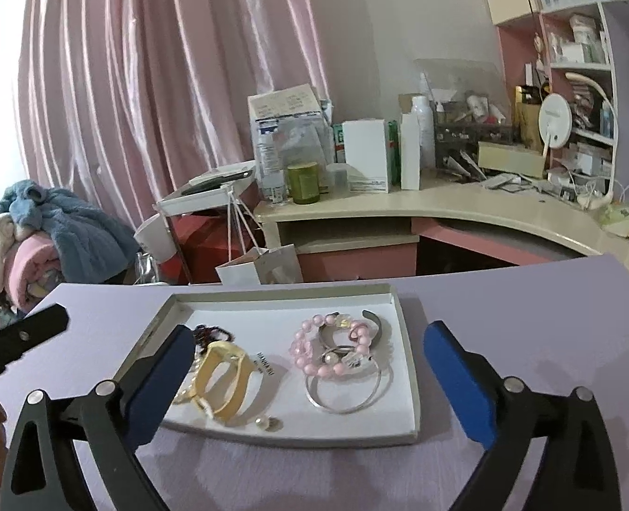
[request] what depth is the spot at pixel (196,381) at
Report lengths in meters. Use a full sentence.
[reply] The spot at pixel (196,381) has a depth from the camera of 0.238 m.
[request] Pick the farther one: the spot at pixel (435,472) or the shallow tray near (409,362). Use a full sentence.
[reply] Comparing the shallow tray near (409,362) and the spot at pixel (435,472), the more distant object is the shallow tray near (409,362).
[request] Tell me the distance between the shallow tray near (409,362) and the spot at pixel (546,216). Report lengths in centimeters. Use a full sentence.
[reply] The actual distance between the shallow tray near (409,362) and the spot at pixel (546,216) is close to 53.0 cm.
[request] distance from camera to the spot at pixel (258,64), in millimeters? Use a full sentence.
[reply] The spot at pixel (258,64) lies at roughly 837 mm from the camera.
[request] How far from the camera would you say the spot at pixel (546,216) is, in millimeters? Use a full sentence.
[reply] The camera is separated from the spot at pixel (546,216) by 485 mm.
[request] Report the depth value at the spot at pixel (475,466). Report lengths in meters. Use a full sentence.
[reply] From the viewpoint of this photo, the spot at pixel (475,466) is 0.147 m away.
